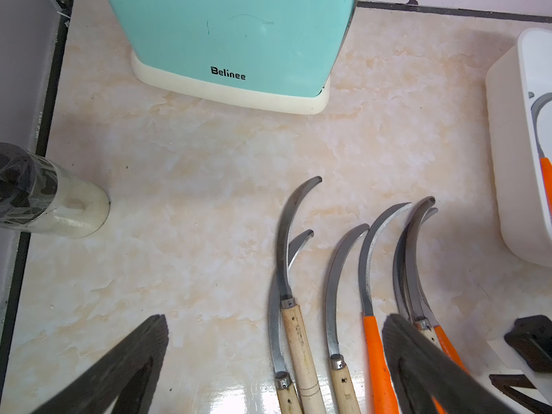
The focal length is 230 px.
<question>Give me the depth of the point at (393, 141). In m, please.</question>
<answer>The depth of the point at (393, 141) is 0.365 m.</answer>
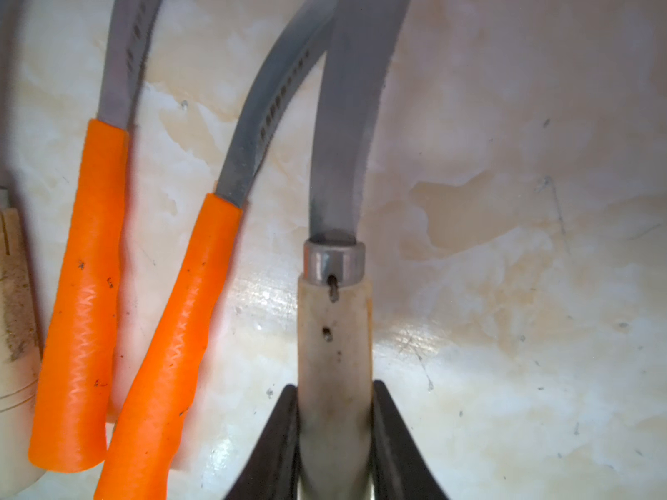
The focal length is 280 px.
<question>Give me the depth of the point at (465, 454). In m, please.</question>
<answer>The depth of the point at (465, 454) is 0.133 m.</answer>
